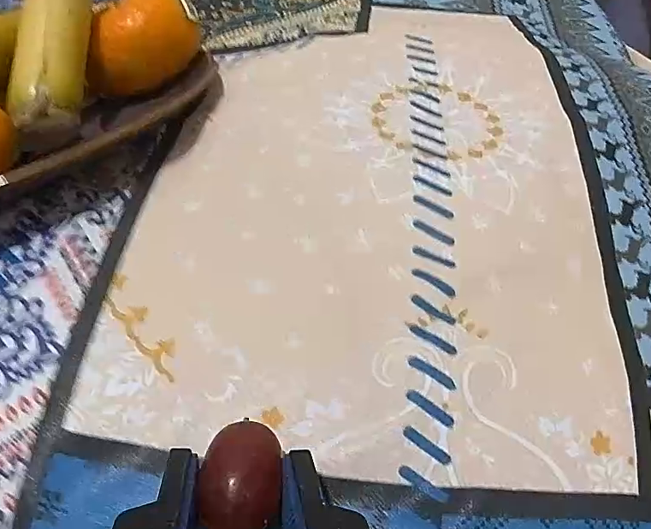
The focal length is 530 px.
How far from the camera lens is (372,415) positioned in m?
0.134

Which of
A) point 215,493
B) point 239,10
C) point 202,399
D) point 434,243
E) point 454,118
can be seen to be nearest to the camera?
point 215,493

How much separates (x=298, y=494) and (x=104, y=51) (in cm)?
21.0

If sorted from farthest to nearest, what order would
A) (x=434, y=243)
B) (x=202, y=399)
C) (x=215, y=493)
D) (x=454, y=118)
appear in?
(x=454, y=118) > (x=434, y=243) > (x=202, y=399) > (x=215, y=493)

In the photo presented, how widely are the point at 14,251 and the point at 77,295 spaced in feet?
0.128

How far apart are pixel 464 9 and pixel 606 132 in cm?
15.6

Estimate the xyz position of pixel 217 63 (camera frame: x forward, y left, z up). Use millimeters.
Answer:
(250, 50, 102)

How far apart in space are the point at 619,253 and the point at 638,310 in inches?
0.91

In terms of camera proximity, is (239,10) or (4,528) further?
(239,10)

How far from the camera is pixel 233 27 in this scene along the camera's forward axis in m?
0.291

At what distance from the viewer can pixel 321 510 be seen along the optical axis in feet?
0.301

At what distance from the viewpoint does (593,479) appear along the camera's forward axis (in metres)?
0.121

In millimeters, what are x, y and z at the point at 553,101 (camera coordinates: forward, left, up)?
(215, -104, 75)

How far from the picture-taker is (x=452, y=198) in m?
0.180

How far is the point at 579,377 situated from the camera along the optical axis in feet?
0.459

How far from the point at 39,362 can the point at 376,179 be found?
0.417 feet

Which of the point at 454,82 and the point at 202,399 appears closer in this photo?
the point at 202,399

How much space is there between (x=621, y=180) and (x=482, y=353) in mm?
106

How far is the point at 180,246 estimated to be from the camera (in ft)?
0.552

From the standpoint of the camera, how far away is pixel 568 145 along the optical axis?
7.78 inches

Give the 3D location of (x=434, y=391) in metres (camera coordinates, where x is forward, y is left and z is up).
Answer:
(0.138, -0.030, -0.033)

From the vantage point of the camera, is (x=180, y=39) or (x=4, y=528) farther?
(x=180, y=39)

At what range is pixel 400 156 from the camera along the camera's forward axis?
193mm
